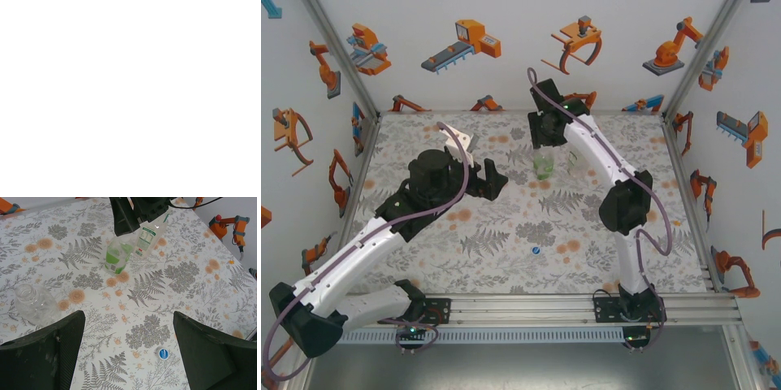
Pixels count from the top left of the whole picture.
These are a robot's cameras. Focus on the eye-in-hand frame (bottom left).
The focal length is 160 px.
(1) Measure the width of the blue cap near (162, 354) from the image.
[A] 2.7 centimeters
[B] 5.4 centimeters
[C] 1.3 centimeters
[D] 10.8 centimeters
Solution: A
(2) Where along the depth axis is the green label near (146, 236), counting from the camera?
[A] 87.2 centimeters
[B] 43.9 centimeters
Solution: B
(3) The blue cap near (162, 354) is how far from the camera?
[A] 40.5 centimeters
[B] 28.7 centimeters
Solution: A
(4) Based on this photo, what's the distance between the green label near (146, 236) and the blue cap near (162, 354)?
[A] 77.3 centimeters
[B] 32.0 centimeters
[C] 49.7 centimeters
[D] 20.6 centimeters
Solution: B
